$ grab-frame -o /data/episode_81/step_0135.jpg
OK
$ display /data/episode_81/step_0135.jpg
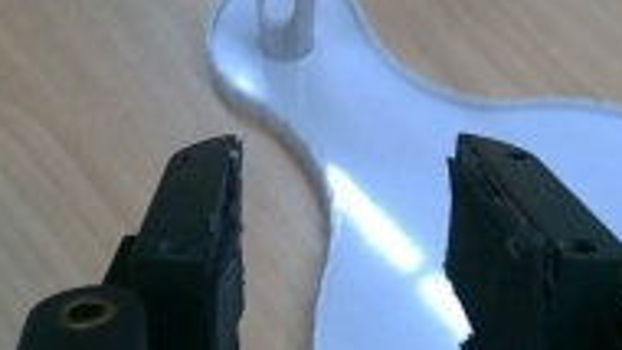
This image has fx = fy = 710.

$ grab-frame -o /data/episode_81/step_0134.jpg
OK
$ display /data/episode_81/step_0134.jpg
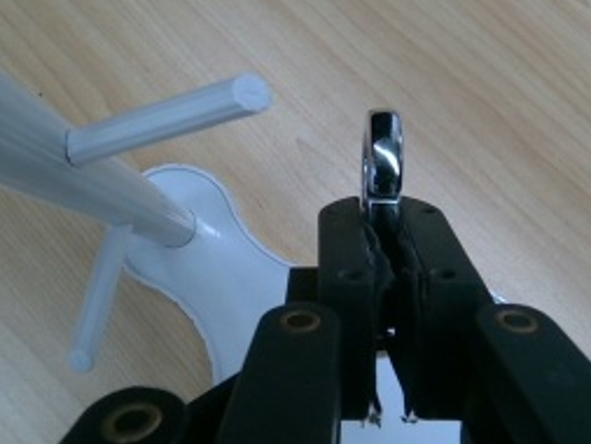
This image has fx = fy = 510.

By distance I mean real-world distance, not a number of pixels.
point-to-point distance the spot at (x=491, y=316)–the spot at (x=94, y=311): 112 millimeters
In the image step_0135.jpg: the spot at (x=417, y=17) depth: 278 millimeters
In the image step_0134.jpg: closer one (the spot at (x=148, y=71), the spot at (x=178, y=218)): the spot at (x=178, y=218)
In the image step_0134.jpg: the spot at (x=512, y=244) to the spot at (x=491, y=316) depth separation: 174 millimeters
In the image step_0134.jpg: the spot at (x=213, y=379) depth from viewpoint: 228 millimeters
